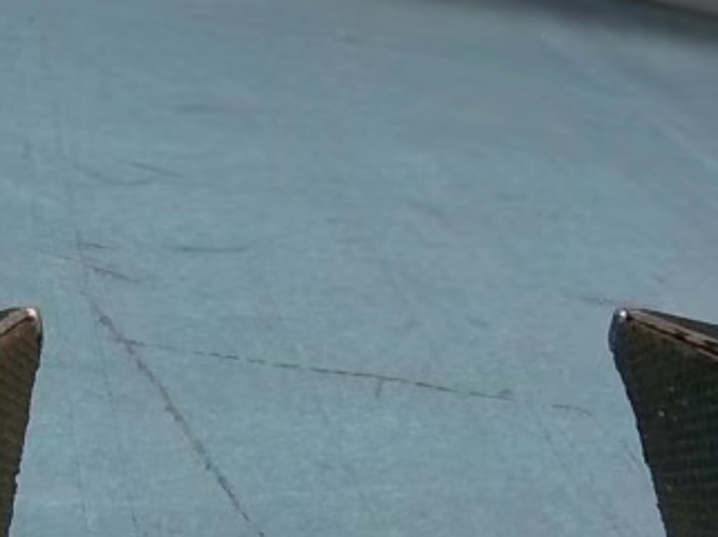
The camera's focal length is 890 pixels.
Which sits further from the lens, the point at (636, 350) or the point at (435, 231)?
Answer:
the point at (435, 231)
Which is nearer to the camera, would you say: the point at (531, 332) or the point at (560, 12)?
Answer:
the point at (531, 332)
I'm trying to tell which is farther from the camera, the point at (582, 231) or the point at (168, 280).
Answer:
the point at (582, 231)
Estimate the distance between the camera and the point at (99, 403). No need to be exact.
Answer:
17 cm
I need the actual distance from the point at (99, 403) to the point at (560, 12), not the on-screen one. No need to be exact.
Answer:
46 cm
How far would I have to move to get from the point at (636, 350) to the point at (531, 332) in a straight line? No need to be exact.
Answer:
14 cm
